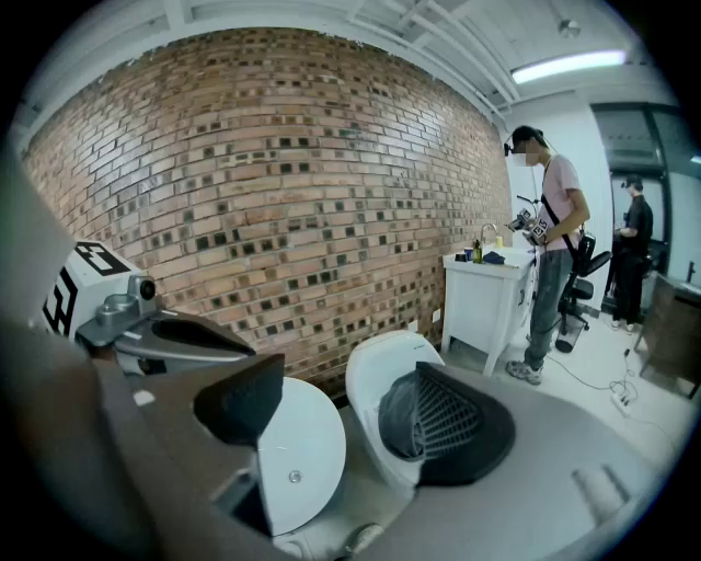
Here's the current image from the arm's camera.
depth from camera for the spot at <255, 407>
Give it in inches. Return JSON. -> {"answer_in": 2.1}
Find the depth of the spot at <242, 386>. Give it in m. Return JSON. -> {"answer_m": 0.046}
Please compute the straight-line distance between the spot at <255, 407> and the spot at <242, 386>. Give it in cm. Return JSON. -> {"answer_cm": 1.7}
